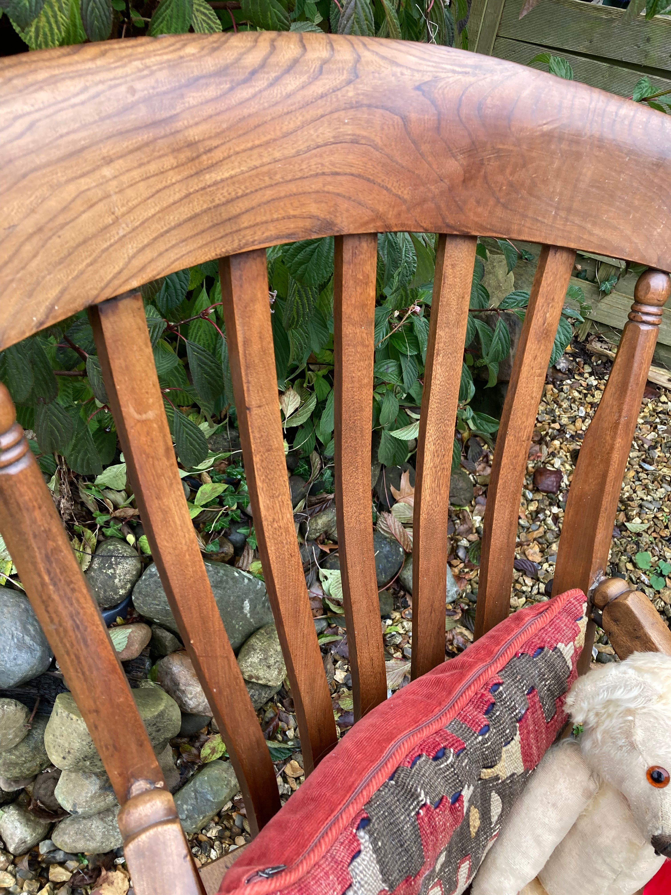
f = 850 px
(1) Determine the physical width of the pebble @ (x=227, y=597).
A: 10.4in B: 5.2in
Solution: B
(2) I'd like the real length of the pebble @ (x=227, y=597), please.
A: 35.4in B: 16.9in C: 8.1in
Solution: C
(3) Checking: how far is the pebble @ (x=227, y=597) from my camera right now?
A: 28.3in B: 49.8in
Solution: B
